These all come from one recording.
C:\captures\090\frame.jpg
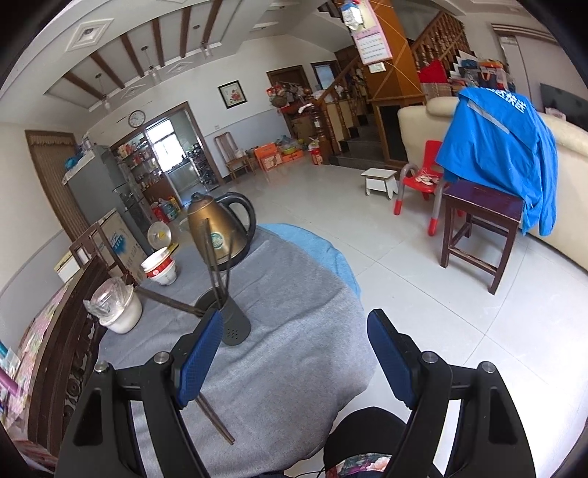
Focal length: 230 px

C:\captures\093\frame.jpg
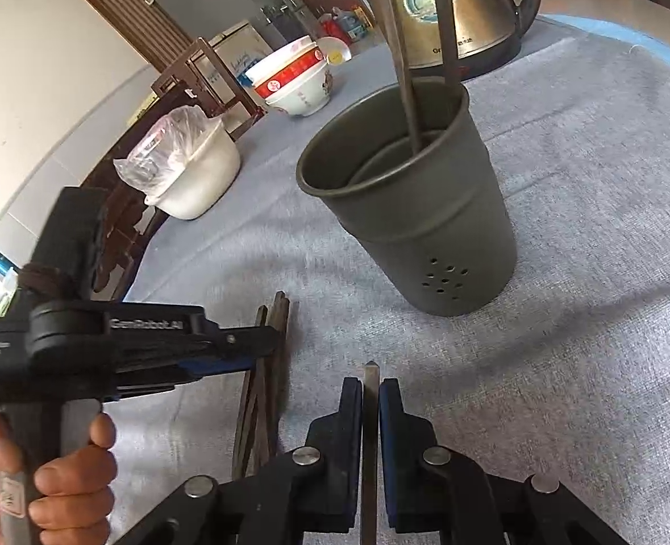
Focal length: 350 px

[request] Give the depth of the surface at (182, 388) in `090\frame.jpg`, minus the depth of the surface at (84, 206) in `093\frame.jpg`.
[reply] -75 mm.
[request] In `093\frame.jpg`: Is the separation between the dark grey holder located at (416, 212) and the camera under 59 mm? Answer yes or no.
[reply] No.
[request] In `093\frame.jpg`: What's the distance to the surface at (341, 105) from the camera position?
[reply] About 453 mm.
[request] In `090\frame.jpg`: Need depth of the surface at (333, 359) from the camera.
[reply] About 339 mm.
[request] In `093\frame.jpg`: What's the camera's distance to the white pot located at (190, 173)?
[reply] About 460 mm.
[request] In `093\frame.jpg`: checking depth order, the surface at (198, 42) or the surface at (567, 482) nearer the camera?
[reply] The surface at (567, 482).
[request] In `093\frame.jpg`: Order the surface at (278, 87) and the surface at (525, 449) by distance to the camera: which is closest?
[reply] The surface at (525, 449).
